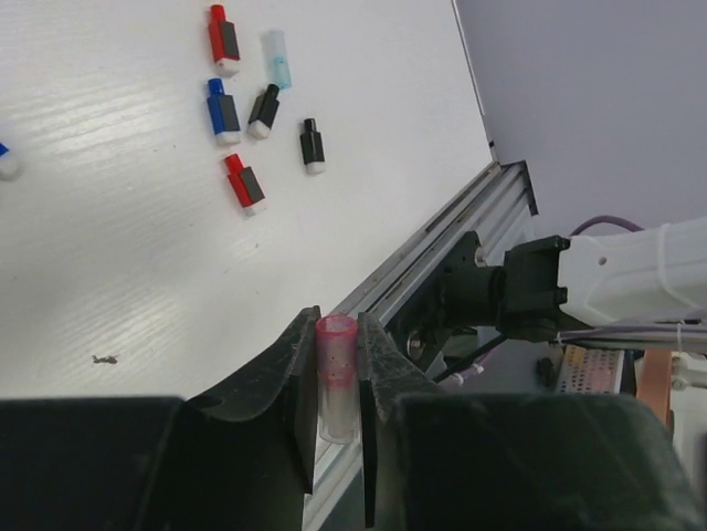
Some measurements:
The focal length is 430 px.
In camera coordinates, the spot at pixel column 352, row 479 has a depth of 14 inches.
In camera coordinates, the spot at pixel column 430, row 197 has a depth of 18 inches.
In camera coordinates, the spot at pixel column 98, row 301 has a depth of 9 inches.
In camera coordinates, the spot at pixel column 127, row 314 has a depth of 9 inches.
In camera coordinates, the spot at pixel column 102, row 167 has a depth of 9 inches.
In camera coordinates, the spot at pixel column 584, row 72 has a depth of 21 inches.
